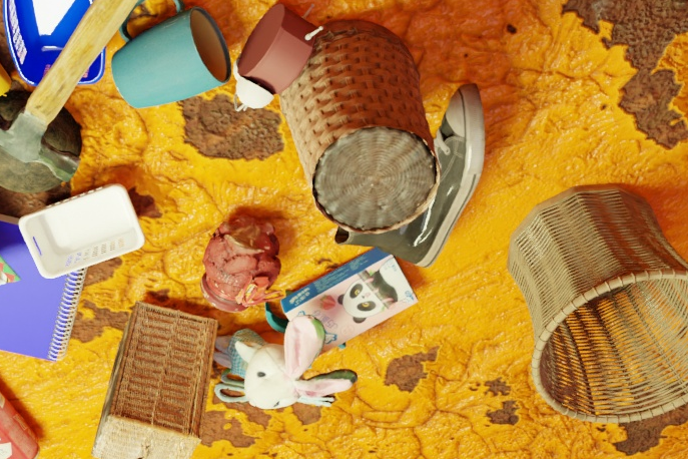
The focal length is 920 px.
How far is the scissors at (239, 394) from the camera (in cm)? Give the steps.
Edge pixels: (220, 379), (330, 405)
Physical size across the view ≈ 15.9 cm
Size in pixels = √((330 − 220)² + (405 − 379)²) = 113 px
Distance from the camera = focal length × physical size ÷ size in pixels = 920 × 15.9 ÷ 113 = 129.5 cm
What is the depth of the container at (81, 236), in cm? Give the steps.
Edge pixels: (28, 249), (135, 212)
Physical size across the view ≈ 13.2 cm
Size in pixels = √((135 − 28)² + (249 − 212)²) = 113 px
Distance from the camera = focal length × physical size ÷ size in pixels = 920 × 13.2 ÷ 113 = 107.5 cm
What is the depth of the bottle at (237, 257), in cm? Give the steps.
Edge pixels: (240, 214), (240, 311)
Physical size across the view ≈ 11.6 cm
Size in pixels = 311 − 214 = 97 px
Distance from the camera = focal length × physical size ÷ size in pixels = 920 × 11.6 ÷ 97 = 110.0 cm
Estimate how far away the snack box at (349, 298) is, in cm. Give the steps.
Edge pixels: (287, 318), (395, 257)
Physical size across the view ≈ 15.6 cm
Size in pixels = √((395 − 287)² + (318 − 257)²) = 124 px
Distance from the camera = focal length × physical size ÷ size in pixels = 920 × 15.6 ÷ 124 = 115.7 cm
